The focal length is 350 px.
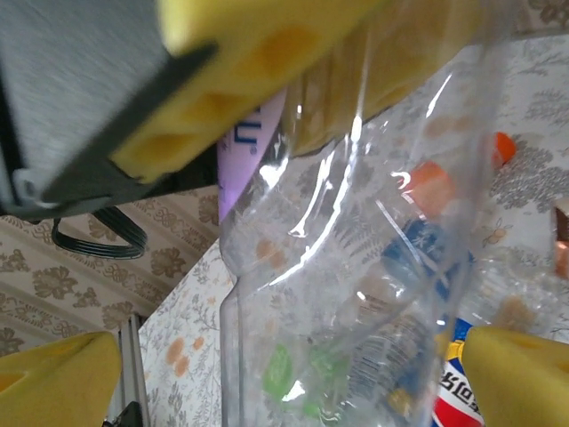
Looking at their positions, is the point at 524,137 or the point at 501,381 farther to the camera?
the point at 524,137

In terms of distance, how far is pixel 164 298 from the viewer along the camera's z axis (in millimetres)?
717

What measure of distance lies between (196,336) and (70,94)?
0.532 meters

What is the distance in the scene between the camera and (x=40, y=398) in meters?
0.065

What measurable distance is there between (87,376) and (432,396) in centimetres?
20.8

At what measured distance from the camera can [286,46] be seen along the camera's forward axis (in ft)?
0.121

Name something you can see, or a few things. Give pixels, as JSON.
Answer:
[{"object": "clear bottle", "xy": [356, 267]}]

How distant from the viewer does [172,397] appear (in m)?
0.468

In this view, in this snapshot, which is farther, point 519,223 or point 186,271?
point 186,271

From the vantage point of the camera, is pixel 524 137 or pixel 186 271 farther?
pixel 186 271

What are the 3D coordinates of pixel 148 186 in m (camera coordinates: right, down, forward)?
(-0.024, -0.005, 0.059)

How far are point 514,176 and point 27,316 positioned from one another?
771 millimetres

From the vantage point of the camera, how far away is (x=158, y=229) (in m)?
0.670

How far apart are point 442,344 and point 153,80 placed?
24.6cm

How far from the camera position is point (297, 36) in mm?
36

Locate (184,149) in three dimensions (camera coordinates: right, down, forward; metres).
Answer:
(-0.015, -0.009, 0.051)

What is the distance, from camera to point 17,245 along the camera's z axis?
57.3 cm

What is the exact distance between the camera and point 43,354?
7.7 centimetres
